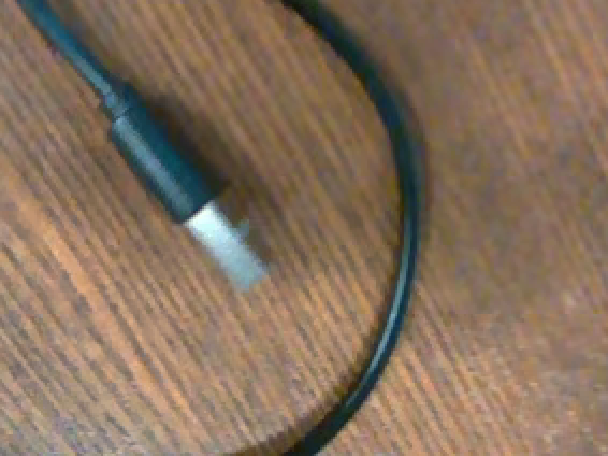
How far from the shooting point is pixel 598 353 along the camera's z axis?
134 mm

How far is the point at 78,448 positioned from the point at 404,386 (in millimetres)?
55

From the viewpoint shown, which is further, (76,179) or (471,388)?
(471,388)

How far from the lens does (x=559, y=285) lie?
0.130 m

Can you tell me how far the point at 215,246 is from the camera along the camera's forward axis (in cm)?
10.8

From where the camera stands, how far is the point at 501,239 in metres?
0.125

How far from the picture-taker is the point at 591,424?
13.4cm

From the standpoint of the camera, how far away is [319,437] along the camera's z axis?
0.115 m

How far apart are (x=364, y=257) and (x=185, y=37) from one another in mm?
44

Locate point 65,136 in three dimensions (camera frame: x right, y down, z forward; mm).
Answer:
(-35, -14, 100)

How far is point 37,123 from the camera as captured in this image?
98 mm

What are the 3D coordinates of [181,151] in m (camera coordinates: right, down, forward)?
(-0.019, -0.011, 0.105)

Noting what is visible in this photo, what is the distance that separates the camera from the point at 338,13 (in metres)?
0.113

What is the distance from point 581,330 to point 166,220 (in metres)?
0.077

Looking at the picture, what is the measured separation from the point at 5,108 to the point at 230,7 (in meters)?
0.037

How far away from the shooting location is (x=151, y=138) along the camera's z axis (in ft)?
0.329

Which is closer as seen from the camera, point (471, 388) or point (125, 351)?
point (125, 351)

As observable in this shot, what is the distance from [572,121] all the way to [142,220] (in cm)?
7.4

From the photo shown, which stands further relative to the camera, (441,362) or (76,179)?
(441,362)

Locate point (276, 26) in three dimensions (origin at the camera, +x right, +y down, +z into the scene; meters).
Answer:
(-0.005, -0.030, 0.109)

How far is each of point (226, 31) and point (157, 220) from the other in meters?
0.030
